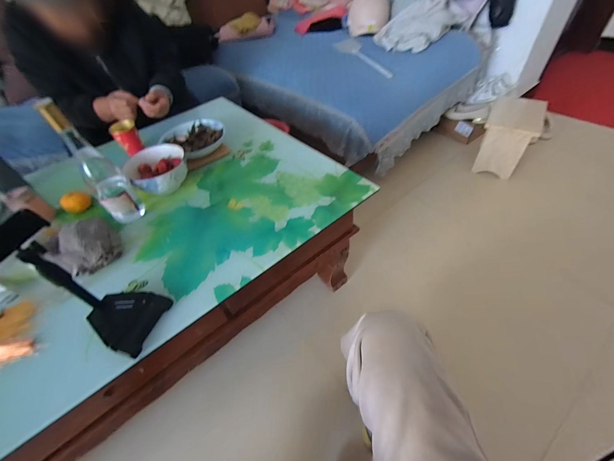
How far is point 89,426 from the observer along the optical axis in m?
0.519

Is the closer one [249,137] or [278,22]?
[249,137]

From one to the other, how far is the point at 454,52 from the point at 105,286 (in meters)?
1.570

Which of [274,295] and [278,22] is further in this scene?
[278,22]

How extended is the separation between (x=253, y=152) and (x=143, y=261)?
41.8 centimetres

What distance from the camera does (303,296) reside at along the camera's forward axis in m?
1.038

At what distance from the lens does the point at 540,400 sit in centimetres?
96.1

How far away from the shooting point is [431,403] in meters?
0.384

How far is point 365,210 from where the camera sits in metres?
1.150

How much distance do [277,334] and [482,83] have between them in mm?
1603

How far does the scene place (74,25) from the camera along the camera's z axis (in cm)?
85.1

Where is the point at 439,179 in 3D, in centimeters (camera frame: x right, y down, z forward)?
(60.9, -23.3, 128.1)

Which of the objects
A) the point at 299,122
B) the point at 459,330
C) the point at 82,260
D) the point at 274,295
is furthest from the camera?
the point at 299,122

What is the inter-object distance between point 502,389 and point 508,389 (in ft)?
0.061

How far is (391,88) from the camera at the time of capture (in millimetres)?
1152

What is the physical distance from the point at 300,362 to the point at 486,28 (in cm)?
171.1

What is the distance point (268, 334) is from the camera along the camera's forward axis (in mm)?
917

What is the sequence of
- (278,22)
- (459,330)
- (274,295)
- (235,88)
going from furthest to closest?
(278,22) → (235,88) → (459,330) → (274,295)

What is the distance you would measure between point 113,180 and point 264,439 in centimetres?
81.9

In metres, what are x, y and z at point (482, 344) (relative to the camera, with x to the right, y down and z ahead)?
(0.693, 0.449, 1.099)

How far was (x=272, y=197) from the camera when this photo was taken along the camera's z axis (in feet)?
2.234

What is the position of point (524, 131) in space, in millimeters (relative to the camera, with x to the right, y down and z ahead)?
(862, -391, 1103)

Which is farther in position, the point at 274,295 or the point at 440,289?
the point at 440,289
